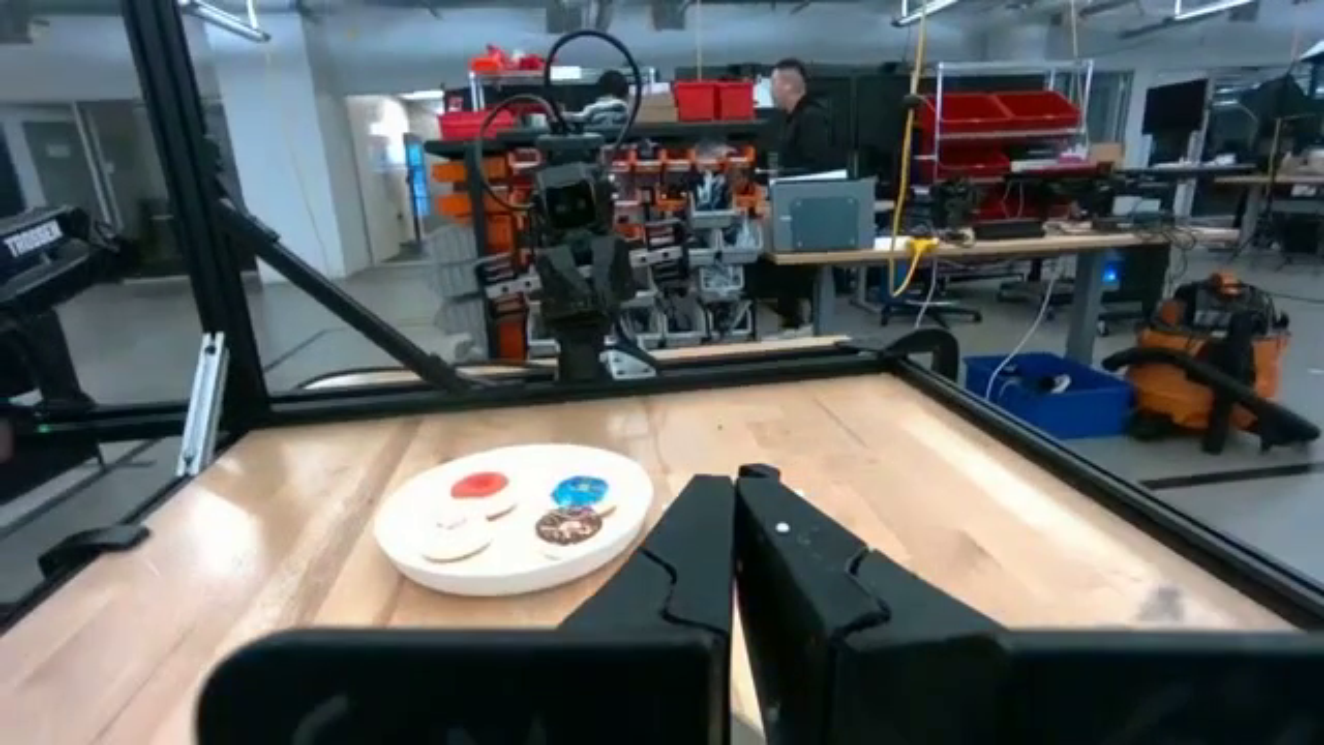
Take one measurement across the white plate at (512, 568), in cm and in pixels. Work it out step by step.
Physical size ≈ 18.7 cm
Edge pixels: (377, 537), (650, 503)
Size in the image = √((650 - 377)² + (537 - 503)²) = 275 px
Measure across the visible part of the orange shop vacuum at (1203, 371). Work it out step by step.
Physical size ≈ 56.9 cm
Edge pixels: (1179, 286), (1224, 443)
Size in the image = √((1224 - 1179)² + (443 - 286)²) = 163 px
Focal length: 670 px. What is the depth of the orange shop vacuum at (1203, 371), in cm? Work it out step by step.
Distance from the camera = focal length · physical size / size in the image = 670 · 56.9 / 163 = 233.9 cm
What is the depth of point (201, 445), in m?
0.623
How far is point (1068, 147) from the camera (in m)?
3.632
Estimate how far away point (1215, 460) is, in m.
2.217
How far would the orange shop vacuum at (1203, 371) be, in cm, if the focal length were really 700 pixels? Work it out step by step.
Distance from the camera = focal length · physical size / size in the image = 700 · 56.9 / 163 = 244.4 cm
